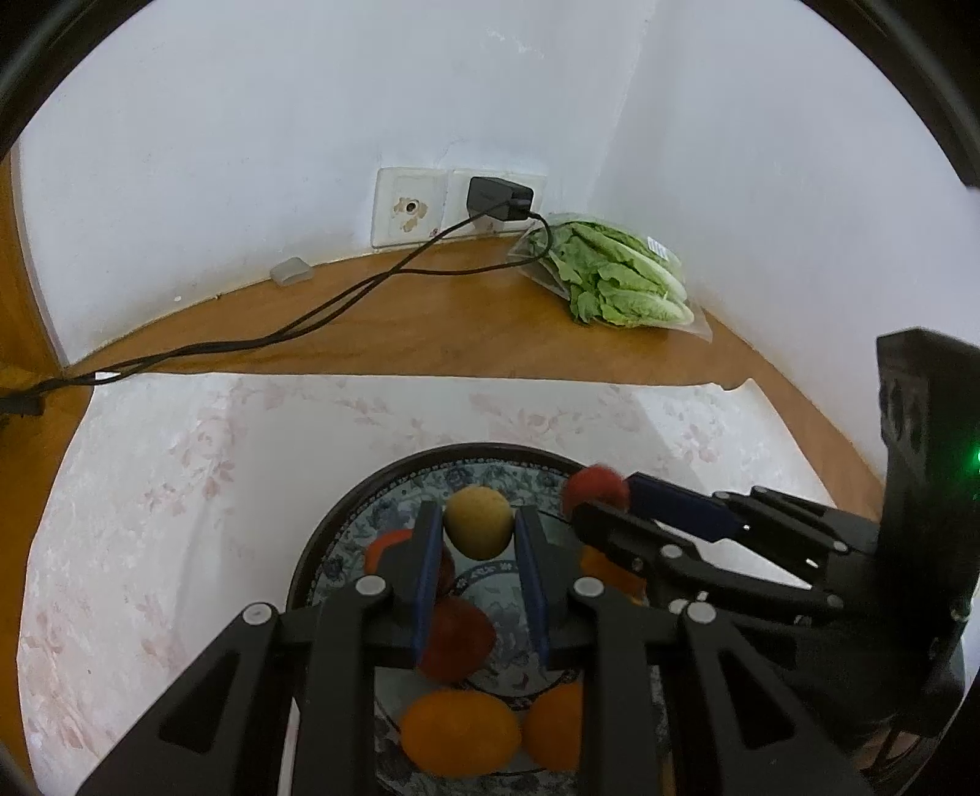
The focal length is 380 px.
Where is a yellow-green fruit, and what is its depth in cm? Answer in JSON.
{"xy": [478, 515], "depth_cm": 11.5}
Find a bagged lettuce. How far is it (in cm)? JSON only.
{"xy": [620, 280], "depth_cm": 34.0}
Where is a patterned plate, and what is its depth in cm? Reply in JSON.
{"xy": [532, 476], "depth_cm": 18.3}
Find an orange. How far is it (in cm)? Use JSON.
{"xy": [454, 733], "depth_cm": 8.1}
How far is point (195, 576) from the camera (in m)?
0.117
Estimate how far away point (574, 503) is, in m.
0.154
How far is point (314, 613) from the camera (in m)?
0.073
